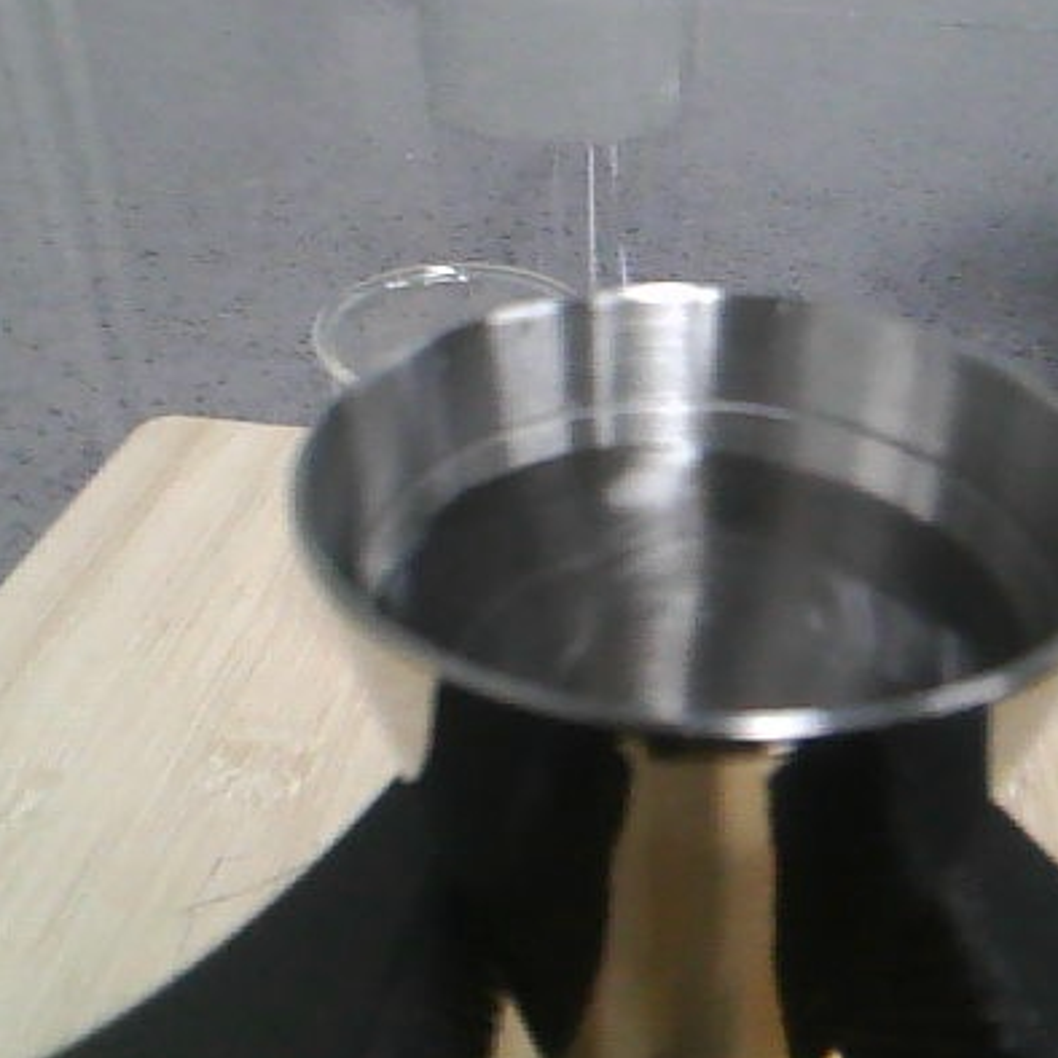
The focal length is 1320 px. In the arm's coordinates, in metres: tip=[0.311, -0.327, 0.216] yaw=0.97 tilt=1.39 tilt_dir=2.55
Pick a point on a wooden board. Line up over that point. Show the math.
Wooden board: pixel (154, 729)
Where the gripper would land: (679, 767)
Error right in the image ≈ -0.091 m
Error up in the image ≈ 0.087 m
Image right, in the arm's axes = (cos(yaw), sin(yaw)) = (cos(0.97), sin(0.97)) = (0.565, 0.825)
Image up, in the arm's axes = (-sin(yaw), cos(yaw)) = (-0.825, 0.565)
Move = error right × image right + error up × image up = -0.091 × (0.565, 0.825) + 0.087 × (-0.825, 0.565) = (-0.123, -0.026) m
New position = tip + move = (0.311, -0.327) + (-0.123, -0.026) = (0.188, -0.353) m
Length of the move = √((-0.123)² + (-0.026)²) = 0.126 m
Lined up before moving (within 0.02 m)? 0.126 ≥ 0.02, so no
